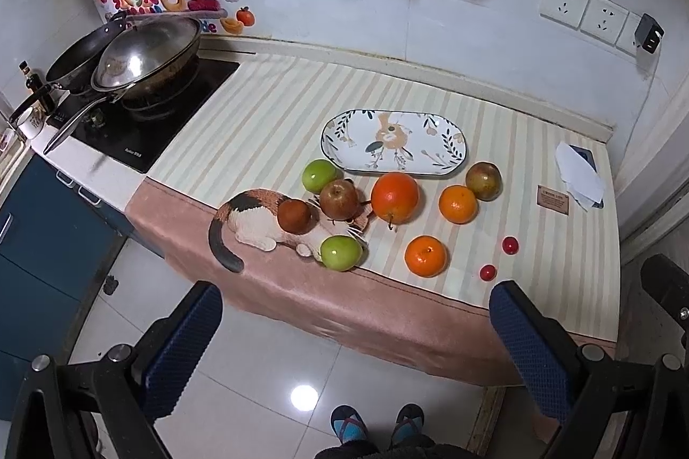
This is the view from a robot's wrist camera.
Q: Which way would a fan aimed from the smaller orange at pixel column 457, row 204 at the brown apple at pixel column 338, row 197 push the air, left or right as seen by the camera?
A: left
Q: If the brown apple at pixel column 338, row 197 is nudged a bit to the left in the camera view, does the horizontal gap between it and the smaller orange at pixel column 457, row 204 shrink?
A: no
